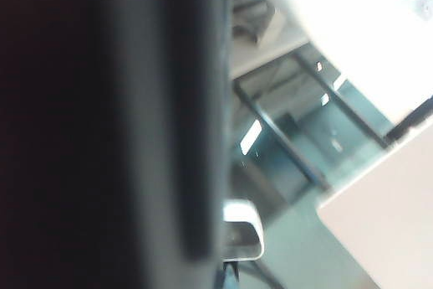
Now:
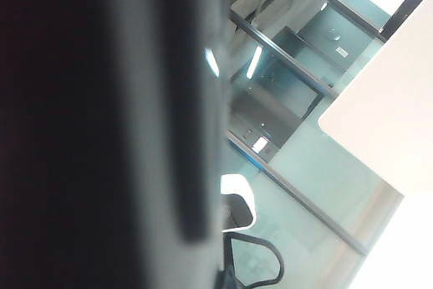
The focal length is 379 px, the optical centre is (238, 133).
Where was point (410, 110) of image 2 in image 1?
[413, 216]
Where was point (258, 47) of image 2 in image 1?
[258, 126]
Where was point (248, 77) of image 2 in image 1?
[243, 153]
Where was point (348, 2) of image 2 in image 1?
[349, 101]
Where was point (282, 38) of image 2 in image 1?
[282, 123]
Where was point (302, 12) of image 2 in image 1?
[305, 102]
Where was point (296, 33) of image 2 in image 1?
[296, 120]
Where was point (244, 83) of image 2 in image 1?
[238, 157]
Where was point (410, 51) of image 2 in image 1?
[421, 158]
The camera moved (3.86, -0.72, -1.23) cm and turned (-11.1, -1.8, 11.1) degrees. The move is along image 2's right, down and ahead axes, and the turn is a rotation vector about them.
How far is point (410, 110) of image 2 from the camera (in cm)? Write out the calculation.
Same point in image 1: (413, 216)
Lens distortion: small
With the camera's turn undone = (413, 216) rotated by (11.1, 1.8, -11.1) degrees = (431, 106)
Parallax in x = 431 - 410 = 21 px
Pixels from centre = 431 - 238 = 193 px
Depth = (focal length * move right - pixels from centre * move ahead) / parallax = (379 * 3.86 - 193 * (-1.23)) / 21 = (1462.94 - (-237.39)) / 21 = 1700.33 / 21 = 81.0 cm
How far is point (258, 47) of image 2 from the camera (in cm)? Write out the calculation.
Same point in image 1: (258, 126)
Lens distortion: small
With the camera's turn undone = (258, 126) rotated by (11.1, 1.8, -11.1) degrees = (262, 47)
Parallax in x = 262 - 258 = 4 px, too small to triangulate
Estimated depth ~ 419.9 cm
